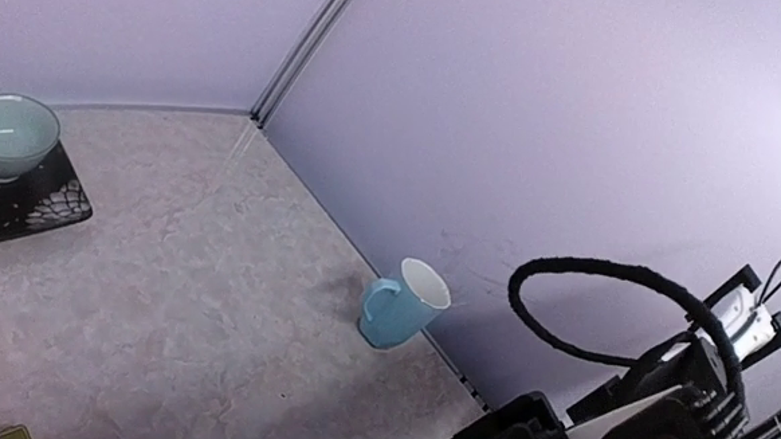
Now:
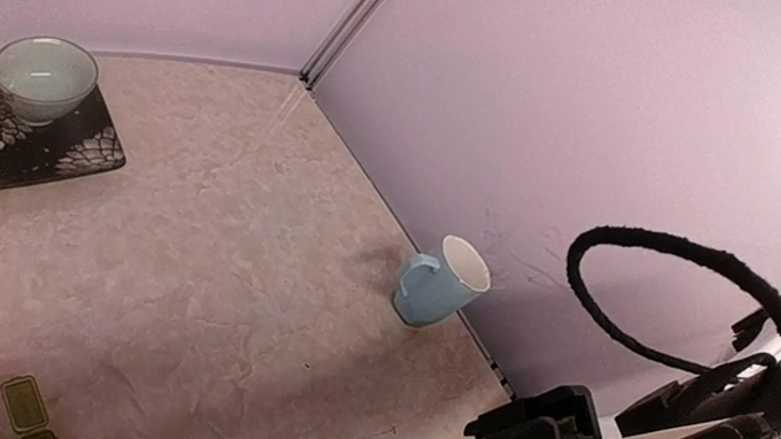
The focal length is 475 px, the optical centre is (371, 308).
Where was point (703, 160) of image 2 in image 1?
[645, 160]
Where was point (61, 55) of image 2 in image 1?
[23, 112]
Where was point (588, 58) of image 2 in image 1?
[526, 74]
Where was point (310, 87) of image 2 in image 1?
[261, 126]
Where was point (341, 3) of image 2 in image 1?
[286, 41]
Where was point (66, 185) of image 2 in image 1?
[37, 239]
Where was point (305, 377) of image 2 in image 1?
[282, 407]
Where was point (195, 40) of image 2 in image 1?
[148, 88]
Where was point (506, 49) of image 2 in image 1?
[447, 73]
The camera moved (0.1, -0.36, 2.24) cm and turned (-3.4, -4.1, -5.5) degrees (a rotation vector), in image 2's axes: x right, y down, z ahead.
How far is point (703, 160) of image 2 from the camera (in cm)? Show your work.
In image 1: (645, 160)
Lens distortion: too large to triangulate
Depth by eye ≈ 50.6 cm
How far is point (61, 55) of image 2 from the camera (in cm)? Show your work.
In image 1: (23, 112)
Lens distortion: too large to triangulate
Depth by eye ≈ 39.1 cm
